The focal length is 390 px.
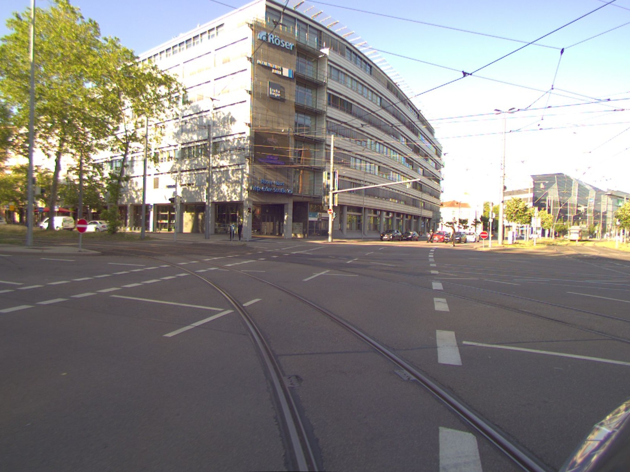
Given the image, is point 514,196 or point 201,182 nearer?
point 201,182

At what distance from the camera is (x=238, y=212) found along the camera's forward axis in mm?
45287

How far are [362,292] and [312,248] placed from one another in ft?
53.3

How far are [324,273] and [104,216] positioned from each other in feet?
83.5

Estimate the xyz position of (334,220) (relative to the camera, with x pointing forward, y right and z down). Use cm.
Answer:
(5144, 254, -199)

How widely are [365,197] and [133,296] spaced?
4818cm

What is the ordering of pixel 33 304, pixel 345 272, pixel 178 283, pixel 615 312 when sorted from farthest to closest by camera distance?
pixel 345 272 > pixel 178 283 > pixel 615 312 > pixel 33 304

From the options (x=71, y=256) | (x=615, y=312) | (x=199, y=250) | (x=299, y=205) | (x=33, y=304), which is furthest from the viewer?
(x=299, y=205)

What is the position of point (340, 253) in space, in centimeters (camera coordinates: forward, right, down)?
(2076, 134, 91)

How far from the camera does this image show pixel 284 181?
41.9m

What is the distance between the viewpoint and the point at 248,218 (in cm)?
4081

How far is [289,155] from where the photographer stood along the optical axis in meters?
42.2

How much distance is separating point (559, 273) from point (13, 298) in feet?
52.6

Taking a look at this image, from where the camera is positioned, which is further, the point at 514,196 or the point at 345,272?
the point at 514,196

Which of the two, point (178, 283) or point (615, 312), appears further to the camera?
point (178, 283)

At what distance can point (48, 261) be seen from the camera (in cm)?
1282

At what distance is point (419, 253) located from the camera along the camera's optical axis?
76.3 ft

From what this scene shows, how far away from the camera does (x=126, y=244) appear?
76.7 feet

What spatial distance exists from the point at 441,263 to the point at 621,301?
8.51m

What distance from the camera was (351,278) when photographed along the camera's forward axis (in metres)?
11.1

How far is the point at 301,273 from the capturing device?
38.7 feet

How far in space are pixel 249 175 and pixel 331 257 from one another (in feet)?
79.3

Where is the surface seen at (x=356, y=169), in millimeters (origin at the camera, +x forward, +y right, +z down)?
(51770, 5455, -8409)
